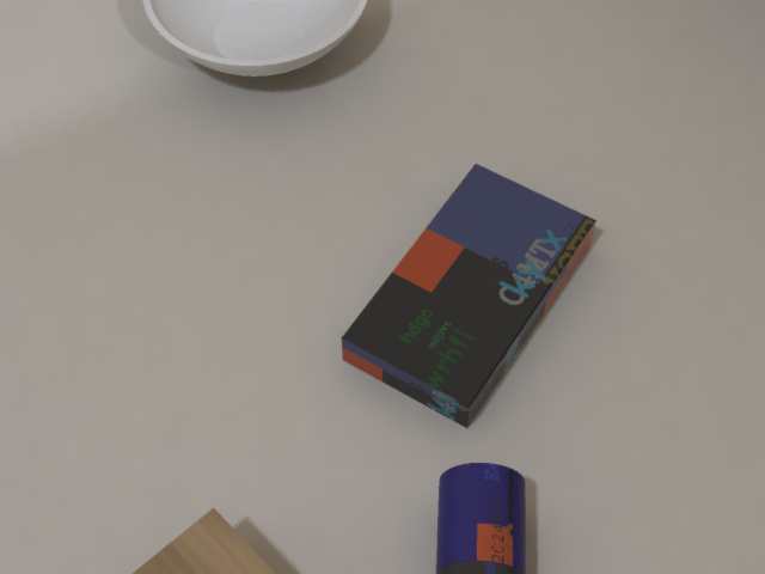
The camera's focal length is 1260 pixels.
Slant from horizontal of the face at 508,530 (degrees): 34°
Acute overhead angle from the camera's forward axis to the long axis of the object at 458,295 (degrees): 32°
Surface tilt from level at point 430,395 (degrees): 90°
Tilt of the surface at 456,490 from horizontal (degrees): 40°
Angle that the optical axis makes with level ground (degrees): 55°
